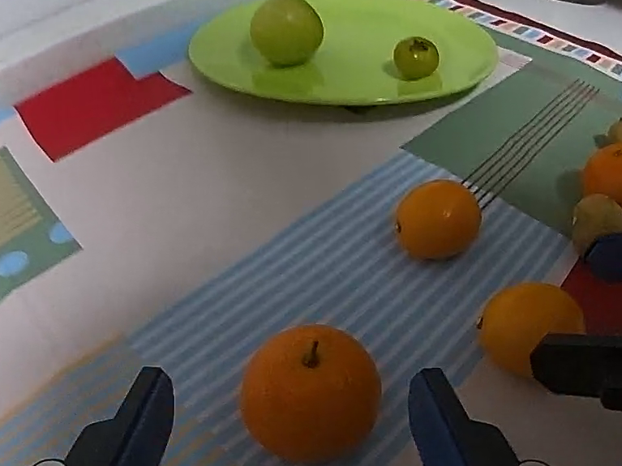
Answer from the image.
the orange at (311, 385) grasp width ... 3.9cm
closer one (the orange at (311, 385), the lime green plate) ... The orange
